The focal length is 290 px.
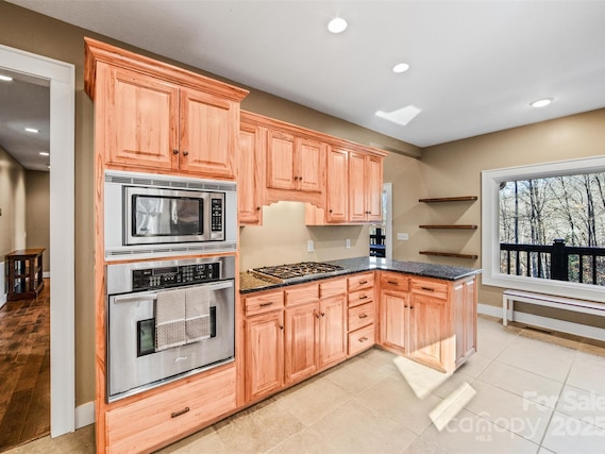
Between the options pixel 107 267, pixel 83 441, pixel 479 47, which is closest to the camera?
pixel 107 267

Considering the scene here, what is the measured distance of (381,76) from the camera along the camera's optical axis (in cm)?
276

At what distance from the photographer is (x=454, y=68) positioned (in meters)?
2.66

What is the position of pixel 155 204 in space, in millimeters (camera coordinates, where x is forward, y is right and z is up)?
(1766, -913, 139)

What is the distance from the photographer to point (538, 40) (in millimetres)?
2280

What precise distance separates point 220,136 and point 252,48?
2.77 feet

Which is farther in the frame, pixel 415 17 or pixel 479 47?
pixel 479 47

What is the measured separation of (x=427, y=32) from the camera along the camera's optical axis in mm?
2142

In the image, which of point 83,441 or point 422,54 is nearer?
point 83,441

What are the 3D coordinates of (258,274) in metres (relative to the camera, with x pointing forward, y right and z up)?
(2.73, -0.42, -0.45)

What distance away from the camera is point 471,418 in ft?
7.34

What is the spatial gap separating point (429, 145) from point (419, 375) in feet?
12.8

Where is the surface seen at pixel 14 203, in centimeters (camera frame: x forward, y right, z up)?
(590, -609, 50)

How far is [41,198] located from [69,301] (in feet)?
25.2

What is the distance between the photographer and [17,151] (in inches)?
214

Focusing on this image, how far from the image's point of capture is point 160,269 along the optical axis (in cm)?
177

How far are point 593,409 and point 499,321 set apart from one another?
6.96 feet

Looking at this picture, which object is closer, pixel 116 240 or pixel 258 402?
pixel 116 240

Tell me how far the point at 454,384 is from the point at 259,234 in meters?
2.30

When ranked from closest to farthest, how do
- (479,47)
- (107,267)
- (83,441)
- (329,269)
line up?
(107,267), (83,441), (479,47), (329,269)

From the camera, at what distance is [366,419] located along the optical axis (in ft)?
7.21

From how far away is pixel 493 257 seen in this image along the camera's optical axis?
180 inches

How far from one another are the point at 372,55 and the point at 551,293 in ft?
13.1
